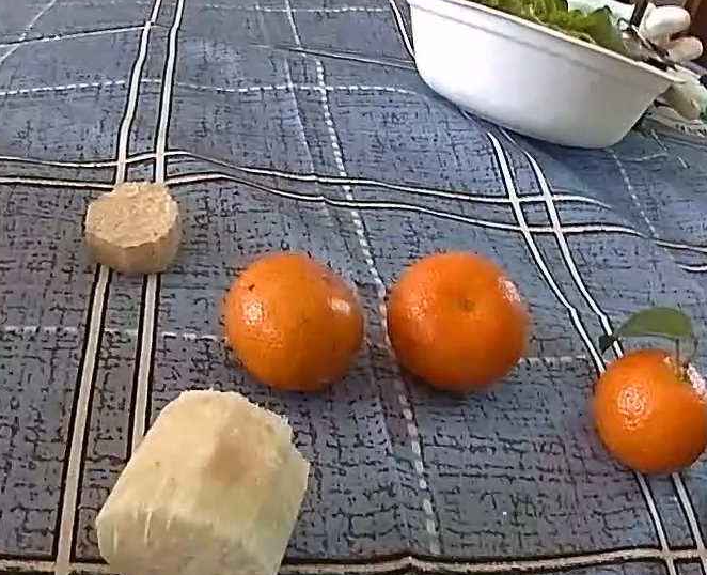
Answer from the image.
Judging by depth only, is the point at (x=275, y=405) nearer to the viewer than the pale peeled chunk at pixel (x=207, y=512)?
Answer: Nope.
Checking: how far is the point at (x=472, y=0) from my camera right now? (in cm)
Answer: About 28.5 cm.
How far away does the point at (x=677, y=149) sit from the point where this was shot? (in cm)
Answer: About 39.8 cm.
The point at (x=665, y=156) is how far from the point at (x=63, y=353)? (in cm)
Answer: About 32.0 cm.
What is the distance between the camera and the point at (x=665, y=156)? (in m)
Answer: About 0.336 m.
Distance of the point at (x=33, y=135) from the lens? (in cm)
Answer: About 23.5 cm.
